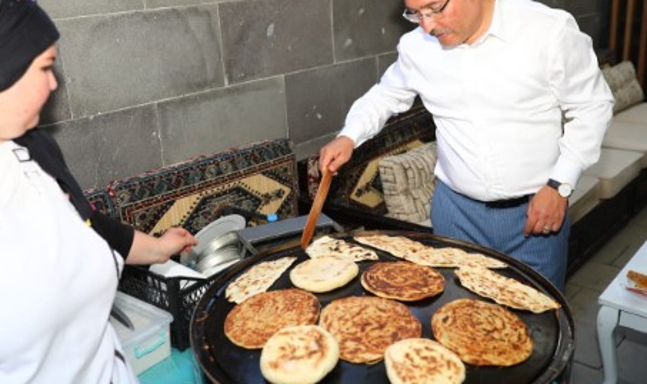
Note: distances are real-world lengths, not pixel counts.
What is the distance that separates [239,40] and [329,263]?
1555mm

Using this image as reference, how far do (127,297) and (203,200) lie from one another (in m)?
0.81

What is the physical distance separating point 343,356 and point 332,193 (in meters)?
2.12

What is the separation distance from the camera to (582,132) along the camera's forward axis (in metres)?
2.27

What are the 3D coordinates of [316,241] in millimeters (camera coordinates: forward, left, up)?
(2041, 27, -178)

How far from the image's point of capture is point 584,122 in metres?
2.28

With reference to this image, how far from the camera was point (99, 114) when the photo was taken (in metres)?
2.44

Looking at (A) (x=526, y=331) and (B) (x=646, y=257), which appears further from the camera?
(B) (x=646, y=257)

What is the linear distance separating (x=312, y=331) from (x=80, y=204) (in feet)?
2.11

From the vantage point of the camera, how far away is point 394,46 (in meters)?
4.07

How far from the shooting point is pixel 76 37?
2294 mm

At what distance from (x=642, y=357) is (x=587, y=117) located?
5.98 feet

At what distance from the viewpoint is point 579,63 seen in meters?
2.28

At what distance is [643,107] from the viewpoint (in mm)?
6937

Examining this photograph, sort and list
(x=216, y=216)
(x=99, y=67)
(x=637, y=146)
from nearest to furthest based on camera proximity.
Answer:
(x=99, y=67), (x=216, y=216), (x=637, y=146)

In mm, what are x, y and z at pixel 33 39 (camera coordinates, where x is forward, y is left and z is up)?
(1003, 515, 271)

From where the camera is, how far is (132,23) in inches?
97.5

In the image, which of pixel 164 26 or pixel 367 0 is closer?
pixel 164 26

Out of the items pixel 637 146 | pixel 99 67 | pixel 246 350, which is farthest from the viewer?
pixel 637 146

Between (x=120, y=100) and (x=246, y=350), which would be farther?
(x=120, y=100)

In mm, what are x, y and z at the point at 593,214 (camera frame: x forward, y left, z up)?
(4501, -2058, -177)

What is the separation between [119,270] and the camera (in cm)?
132

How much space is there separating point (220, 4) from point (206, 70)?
1.06ft
